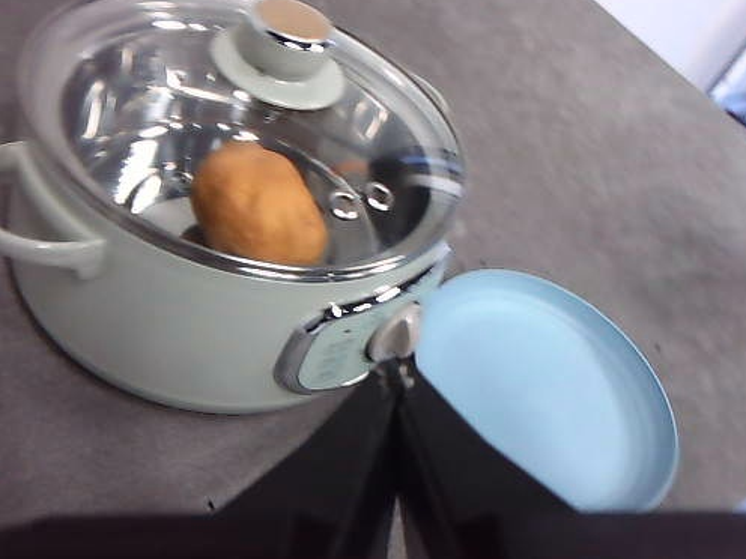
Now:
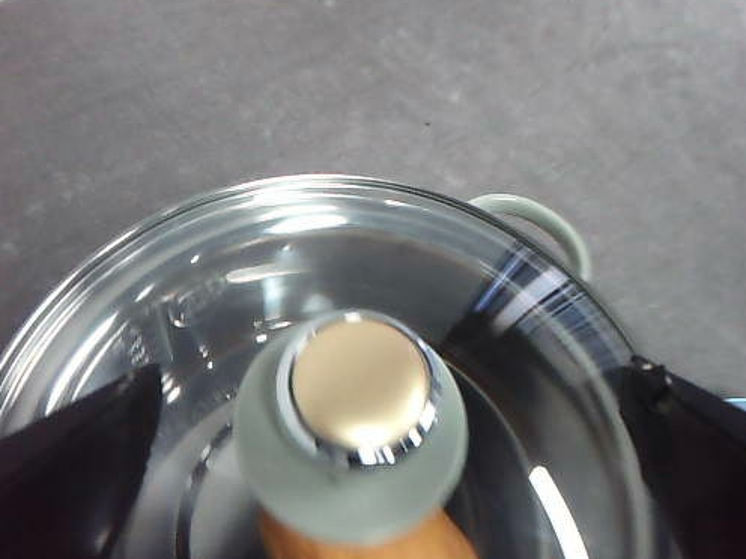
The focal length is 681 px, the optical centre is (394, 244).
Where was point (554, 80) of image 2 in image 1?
[471, 95]
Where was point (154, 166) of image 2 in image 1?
hidden
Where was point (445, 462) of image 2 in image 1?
[326, 95]
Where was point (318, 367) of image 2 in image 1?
[269, 10]
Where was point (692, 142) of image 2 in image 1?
[559, 159]
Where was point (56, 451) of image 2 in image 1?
on the gripper
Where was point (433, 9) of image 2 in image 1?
[396, 31]
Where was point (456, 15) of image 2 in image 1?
[412, 40]
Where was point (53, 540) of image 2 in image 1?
on the gripper
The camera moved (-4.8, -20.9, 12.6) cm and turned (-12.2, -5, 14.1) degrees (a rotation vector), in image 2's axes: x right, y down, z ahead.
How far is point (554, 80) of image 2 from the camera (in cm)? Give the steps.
Same point in image 1: (471, 95)
Lens distortion: small
Without the rotation = (471, 95) rotated by (12.2, 5, -14.1) degrees = (479, -92)
Shift in y = -92 − 80 = -172 px
Pixels from centre = -92 − 244 = -336 px
Depth = (focal length × move down − pixels from centre × move ahead) / shift = (681 × (-20.9) − (-336) × 12.6) / (-172) = (-14232.9 − (-4233.6)) / (-172) = -9999.3 / (-172) = 58.1 cm
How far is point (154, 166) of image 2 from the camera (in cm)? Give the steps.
Same point in image 1: hidden, so can't triangulate
Estimated depth ≈ 47.1 cm
